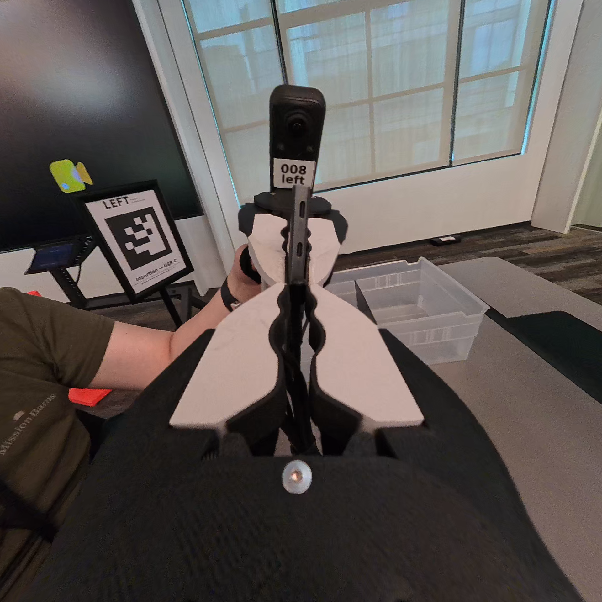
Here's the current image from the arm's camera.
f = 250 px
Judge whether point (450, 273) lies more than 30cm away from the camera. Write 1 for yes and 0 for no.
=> 1
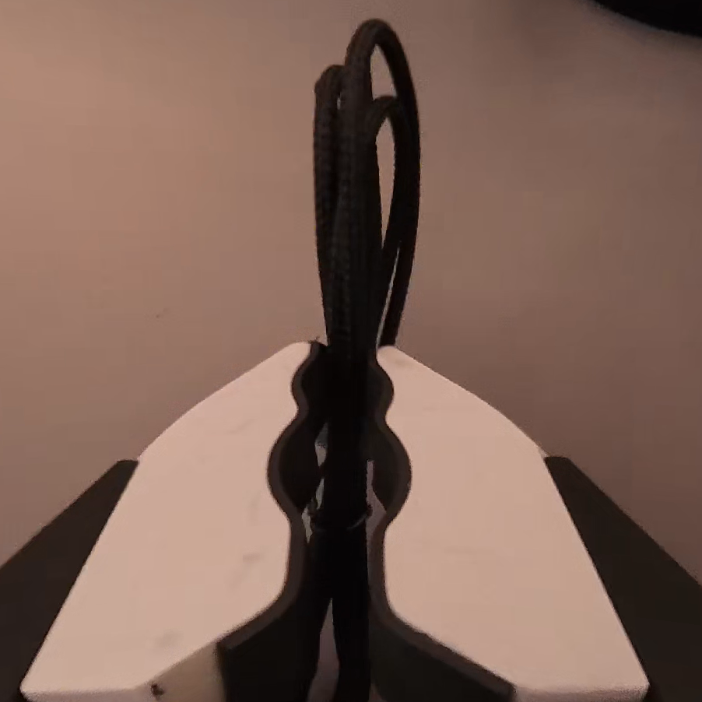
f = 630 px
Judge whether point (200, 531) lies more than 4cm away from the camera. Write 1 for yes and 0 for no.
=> 1
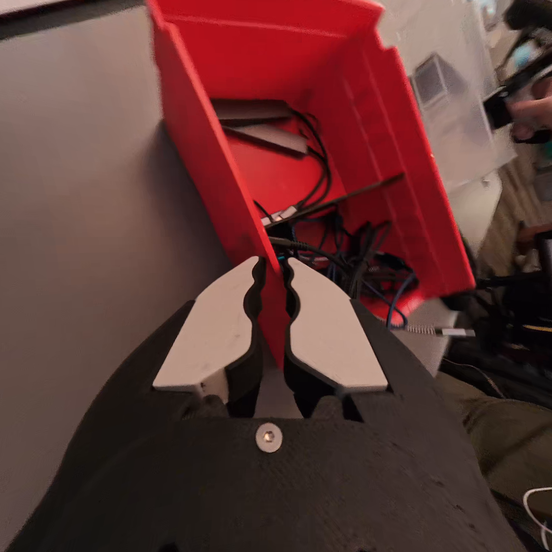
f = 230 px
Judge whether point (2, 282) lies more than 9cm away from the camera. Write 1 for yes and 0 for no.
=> 1
